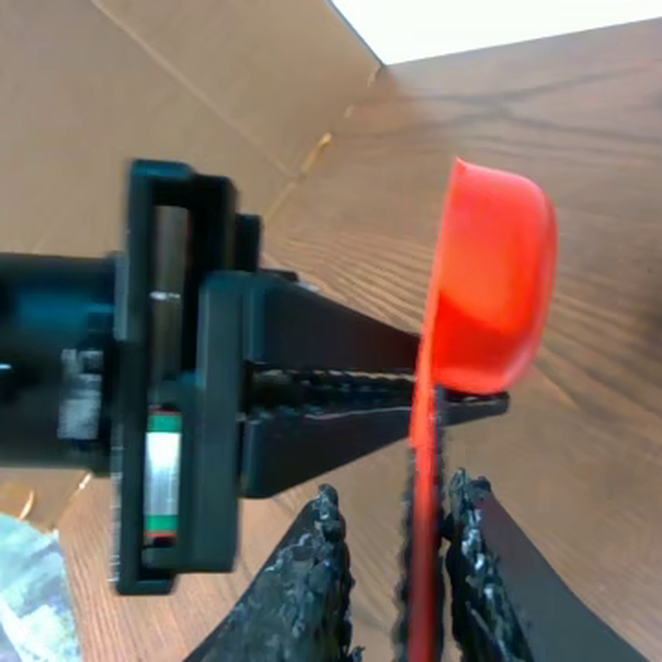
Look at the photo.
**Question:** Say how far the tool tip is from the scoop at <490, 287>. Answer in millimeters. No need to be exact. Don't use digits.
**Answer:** seventy-four millimetres

